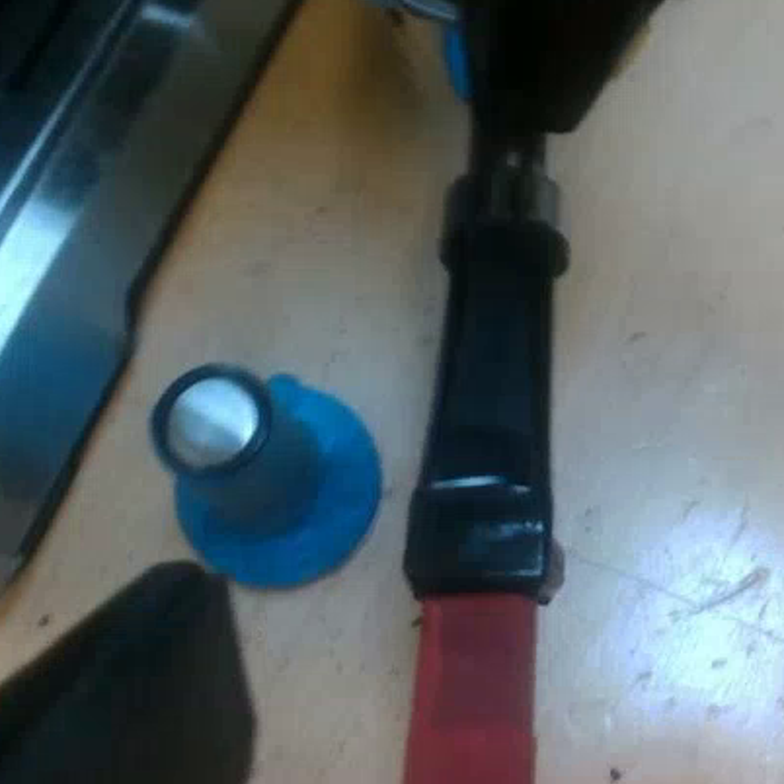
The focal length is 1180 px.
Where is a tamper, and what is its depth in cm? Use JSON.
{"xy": [266, 480], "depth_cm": 25.1}
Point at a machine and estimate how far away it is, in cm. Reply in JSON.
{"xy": [41, 194], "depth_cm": 27.2}
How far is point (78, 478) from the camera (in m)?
0.306
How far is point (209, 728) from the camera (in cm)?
11.0
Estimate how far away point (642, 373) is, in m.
0.313
